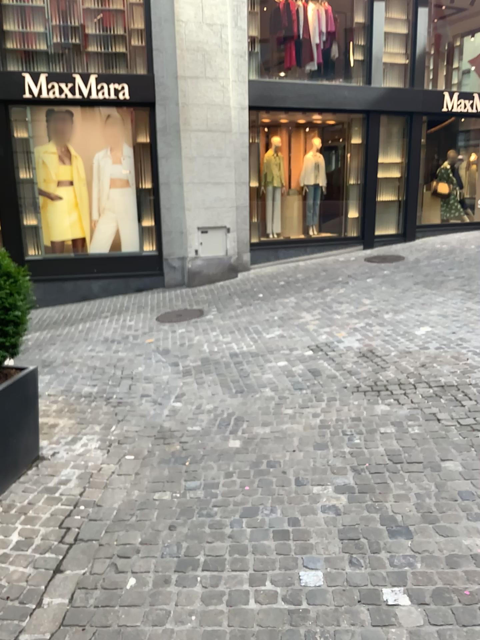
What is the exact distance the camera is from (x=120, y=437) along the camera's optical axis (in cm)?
369

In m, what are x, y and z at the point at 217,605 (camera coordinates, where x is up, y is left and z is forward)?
(-1.12, 0.08, 2.05)

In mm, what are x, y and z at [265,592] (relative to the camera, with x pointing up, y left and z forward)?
(-1090, -101, 2082)

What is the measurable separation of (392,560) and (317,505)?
526 mm

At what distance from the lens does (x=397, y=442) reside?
10.7 feet

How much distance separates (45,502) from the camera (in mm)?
2828

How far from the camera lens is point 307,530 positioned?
2.46 meters

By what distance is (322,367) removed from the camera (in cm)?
487

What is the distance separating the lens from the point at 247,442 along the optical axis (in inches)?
137

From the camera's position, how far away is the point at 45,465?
3.23 m

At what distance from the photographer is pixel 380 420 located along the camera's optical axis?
363 centimetres

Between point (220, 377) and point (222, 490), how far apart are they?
2.02 m

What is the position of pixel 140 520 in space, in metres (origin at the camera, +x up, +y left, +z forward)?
(-1.03, 0.49, 2.67)

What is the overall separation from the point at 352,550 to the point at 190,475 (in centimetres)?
112

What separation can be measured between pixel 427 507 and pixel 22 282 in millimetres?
2433

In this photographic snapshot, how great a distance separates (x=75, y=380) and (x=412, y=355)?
3089 mm

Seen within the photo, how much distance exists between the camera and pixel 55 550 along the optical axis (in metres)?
2.45
